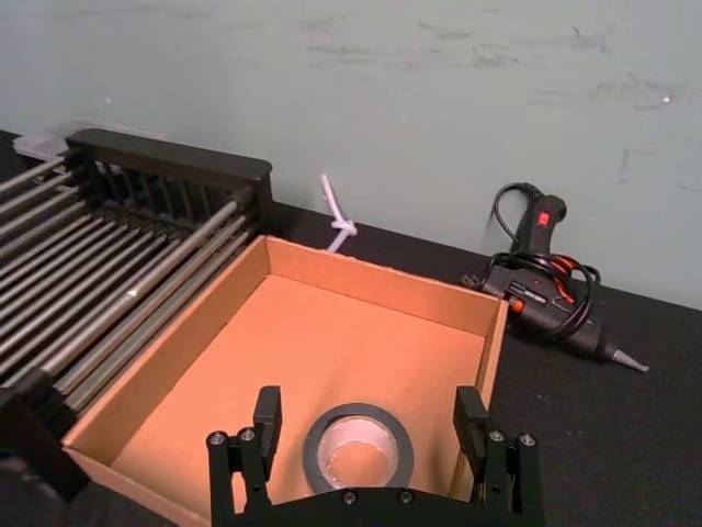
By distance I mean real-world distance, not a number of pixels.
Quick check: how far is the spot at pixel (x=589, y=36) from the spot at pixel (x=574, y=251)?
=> Around 174 mm, point to point.
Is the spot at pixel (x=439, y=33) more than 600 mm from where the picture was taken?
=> no
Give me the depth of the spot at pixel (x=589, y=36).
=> Roughly 288 mm from the viewpoint.
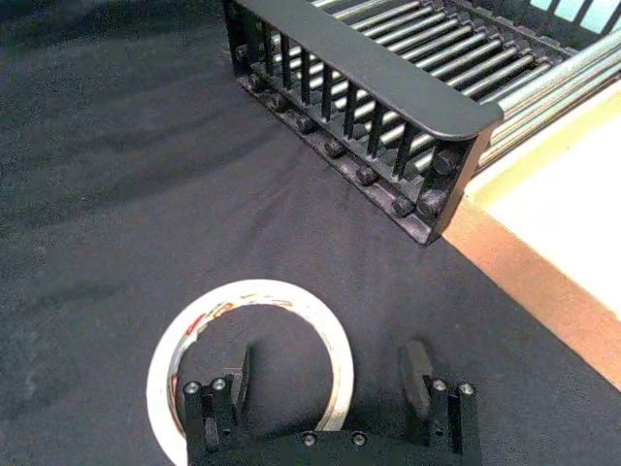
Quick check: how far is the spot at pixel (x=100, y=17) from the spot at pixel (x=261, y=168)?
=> Around 293 mm, point to point.
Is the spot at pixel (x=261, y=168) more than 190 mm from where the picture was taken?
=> yes
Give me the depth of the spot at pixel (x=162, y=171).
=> Roughly 260 mm from the viewpoint.
